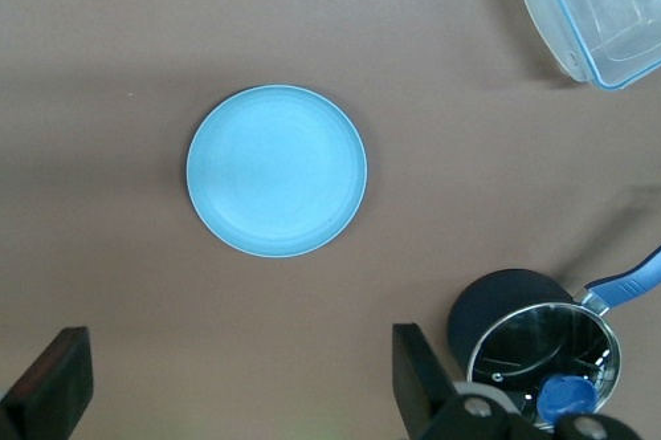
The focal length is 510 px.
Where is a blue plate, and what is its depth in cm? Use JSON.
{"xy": [276, 168], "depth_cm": 58.8}
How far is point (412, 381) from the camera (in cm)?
12.5
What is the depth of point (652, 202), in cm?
61.0
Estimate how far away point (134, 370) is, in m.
0.653
